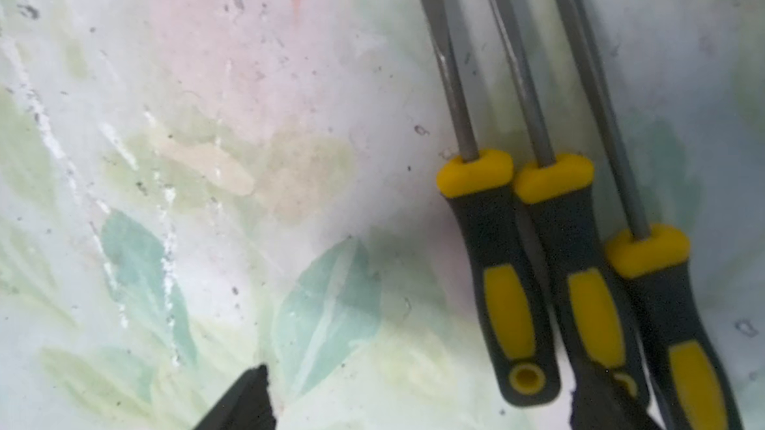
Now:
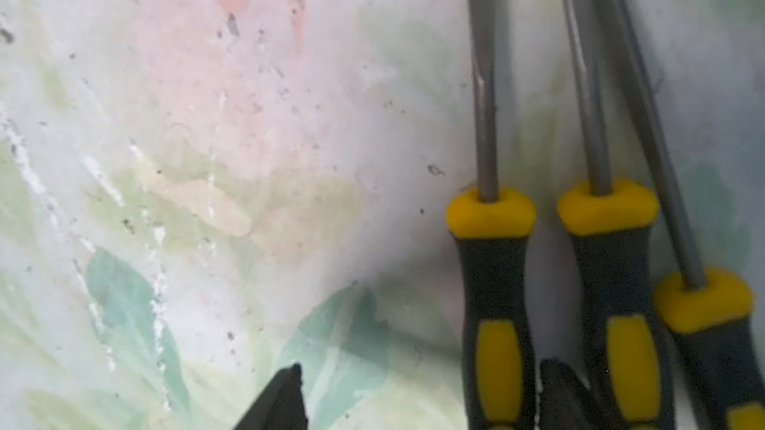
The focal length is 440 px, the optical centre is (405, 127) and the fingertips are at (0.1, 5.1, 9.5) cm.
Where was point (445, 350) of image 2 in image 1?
[433, 299]
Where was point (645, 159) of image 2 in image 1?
[595, 123]
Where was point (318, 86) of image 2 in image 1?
[315, 54]
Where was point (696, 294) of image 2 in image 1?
[641, 244]
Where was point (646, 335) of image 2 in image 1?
[603, 287]
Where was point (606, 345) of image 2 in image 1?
[569, 298]
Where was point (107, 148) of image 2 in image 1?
[123, 115]
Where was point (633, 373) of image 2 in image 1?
[597, 324]
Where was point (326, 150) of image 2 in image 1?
[322, 113]
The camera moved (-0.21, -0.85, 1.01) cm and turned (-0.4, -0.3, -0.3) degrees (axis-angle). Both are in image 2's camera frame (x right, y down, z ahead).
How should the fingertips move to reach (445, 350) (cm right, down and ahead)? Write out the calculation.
Same point in image 1: (433, 299)
Lens distortion: small
Without the rotation = (433, 299) rotated by (0.4, 0.3, 0.3) degrees = (434, 296)
Parallax in y = 296 - 350 = -54 px
Pixels from centre = 296 - 127 = 169 px
Depth = (focal length * move down - pixels from centre * move ahead) / parallax = (440 * (-0.85) - 169 * 1.01) / (-54) = (-374 - 170.69) / (-54) = -544.69 / (-54) = 10.1 cm
Right of the camera ~ 0.9 cm
Down from the camera ~ 4.8 cm
Offset = (right, down, depth) - fingertips = (0.9, 4.8, 10.1) - (0.1, 5.1, 9.5) = (0.8, -0.3, 0.6) cm
If I closed now, would that point be between the fingertips? maybe
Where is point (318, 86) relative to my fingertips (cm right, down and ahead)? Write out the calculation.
Same point in image 1: (315, 54)
Lens distortion: small, but non-square pixels can throw off triangulation
Estimated depth ~ 9.0 cm
Right of the camera = (x - centre x) * depth / focal length = (318 - 405) * 9.0 / 440 = -1.8 cm
Down from the camera = (y - centre y) * depth / focal length = (86 - 127) * 9.0 / 440 = -0.8 cm
Offset = (right, down, depth) - fingertips = (-1.8, -0.8, 9.0) - (0.1, 5.1, 9.5) = (-1.9, -5.9, -0.5) cm
If I closed now, would that point be between the fingertips? no
